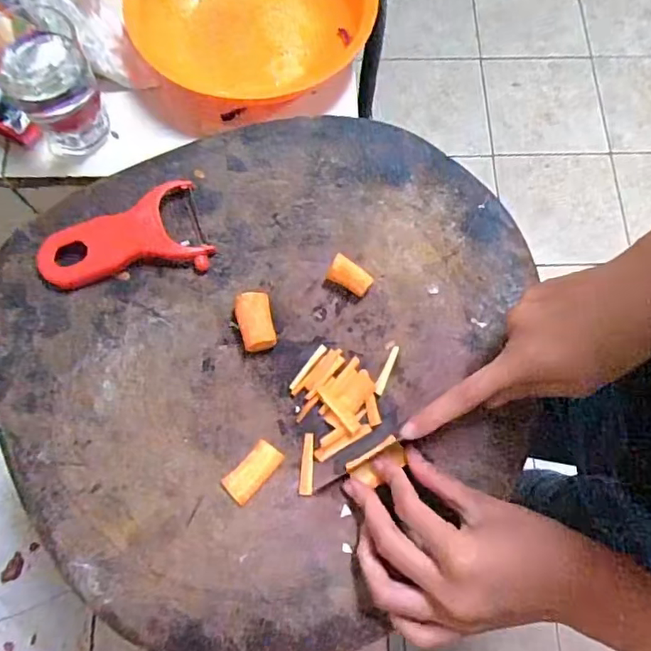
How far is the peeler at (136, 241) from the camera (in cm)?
37.4
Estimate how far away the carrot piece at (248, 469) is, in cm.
34.0
